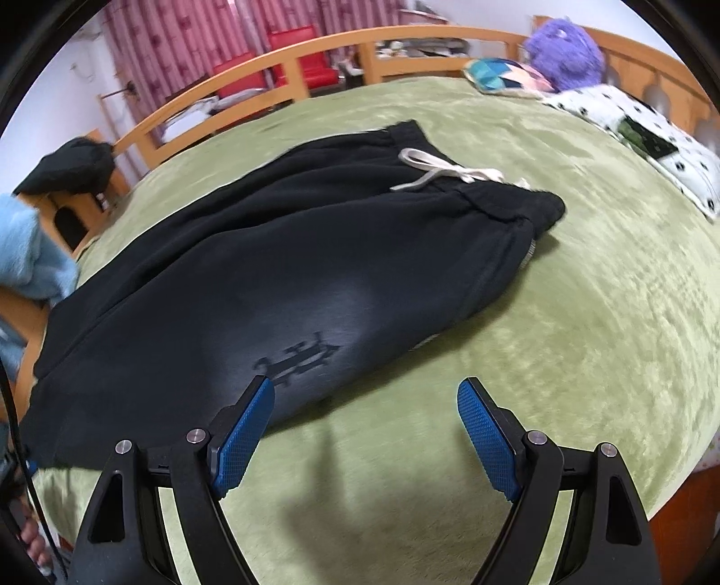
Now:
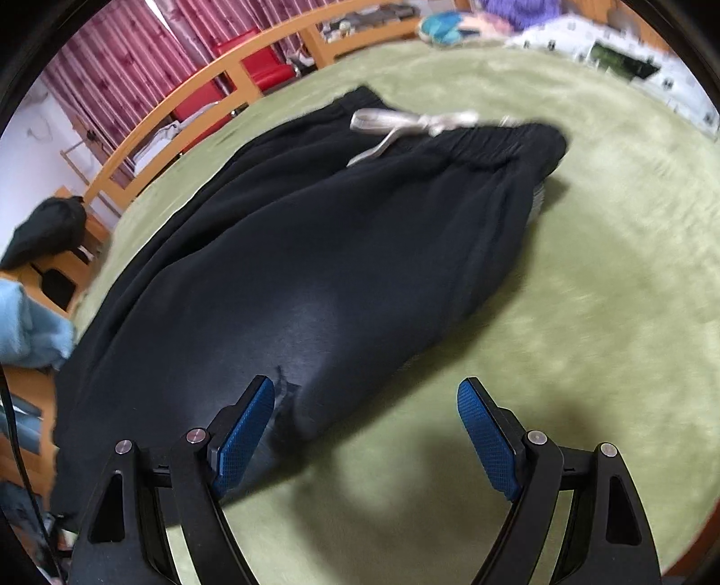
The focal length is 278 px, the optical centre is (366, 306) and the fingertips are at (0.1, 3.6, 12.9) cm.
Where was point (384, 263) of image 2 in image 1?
[413, 271]
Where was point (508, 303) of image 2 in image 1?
[495, 317]
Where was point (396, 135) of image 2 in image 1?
[435, 176]
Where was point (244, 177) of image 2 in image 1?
[302, 176]
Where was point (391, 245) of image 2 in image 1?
[420, 260]
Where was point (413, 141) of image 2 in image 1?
[447, 181]
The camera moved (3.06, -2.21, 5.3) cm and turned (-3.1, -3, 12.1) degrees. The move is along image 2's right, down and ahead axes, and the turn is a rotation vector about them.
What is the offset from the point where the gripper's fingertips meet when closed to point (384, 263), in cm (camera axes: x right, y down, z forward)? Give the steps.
In image 1: (413, 271)
Lens distortion: small
Without the rotation = (413, 271) rotated by (3.1, 3, -12.1) degrees = (418, 244)
Parallax in x = 418 − 384 = 34 px
Pixels from centre = 418 − 366 = 52 px
Depth = (focal length × move right − pixels from centre × move ahead) / parallax = (278 × 3.06 − 52 × 5.3) / 34 = (850.68 − 275.6) / 34 = 575.08 / 34 = 16.9 cm
Right of the camera = (x − centre x) × depth / focal length = (384 − 366) × 16.9 / 278 = 1.1 cm
Down from the camera = (y − centre y) × depth / focal length = (263 − 306) × 16.9 / 278 = -2.6 cm
Offset = (right, down, depth) − fingertips = (1.1, -2.6, 16.9) − (0.1, 3.6, 12.9) = (1.0, -6.2, 4.0) cm
Would the fingertips close on that exact spot? no
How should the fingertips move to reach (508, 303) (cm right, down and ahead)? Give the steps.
In image 1: (495, 317)
Lens distortion: small
Without the rotation = (495, 317) rotated by (3.1, 3, -12.1) degrees = (511, 273)
Parallax in y = 273 − 303 = -30 px
Pixels from centre = 273 − 306 = -33 px
Depth = (focal length × move down − pixels from centre × move ahead) / parallax = (278 × (-2.21) − (-33) × 5.3) / (-30) = (-614.38 − (-174.9)) / (-30) = -439.48 / (-30) = 14.6 cm
Right of the camera ≈ 8.2 cm
Down from the camera ≈ -0.1 cm
Offset = (right, down, depth) − fingertips = (8.2, -0.1, 14.6) − (0.1, 3.6, 12.9) = (8.1, -3.7, 1.7) cm
Would the fingertips close on that exact spot? no
